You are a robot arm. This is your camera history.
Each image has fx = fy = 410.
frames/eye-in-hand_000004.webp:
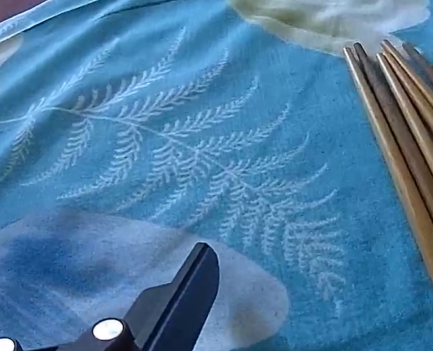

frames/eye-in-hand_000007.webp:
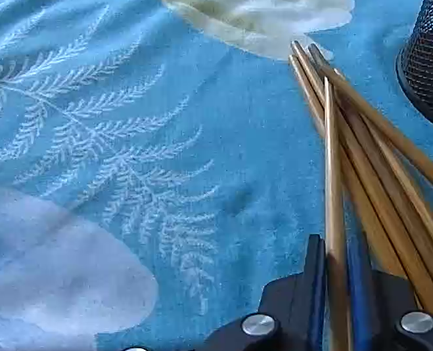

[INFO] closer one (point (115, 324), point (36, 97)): point (115, 324)
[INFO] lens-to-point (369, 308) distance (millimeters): 83
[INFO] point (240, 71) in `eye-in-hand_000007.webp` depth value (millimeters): 185
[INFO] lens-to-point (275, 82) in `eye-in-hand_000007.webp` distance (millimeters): 180
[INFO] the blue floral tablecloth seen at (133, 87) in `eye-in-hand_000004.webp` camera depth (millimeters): 206
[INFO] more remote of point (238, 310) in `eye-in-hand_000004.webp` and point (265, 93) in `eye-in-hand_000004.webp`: point (265, 93) in `eye-in-hand_000004.webp`
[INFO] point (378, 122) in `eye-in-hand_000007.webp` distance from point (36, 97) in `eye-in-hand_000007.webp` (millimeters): 158
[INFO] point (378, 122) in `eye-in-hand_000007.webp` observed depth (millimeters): 154
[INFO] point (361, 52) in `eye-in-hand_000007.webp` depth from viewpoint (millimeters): 190
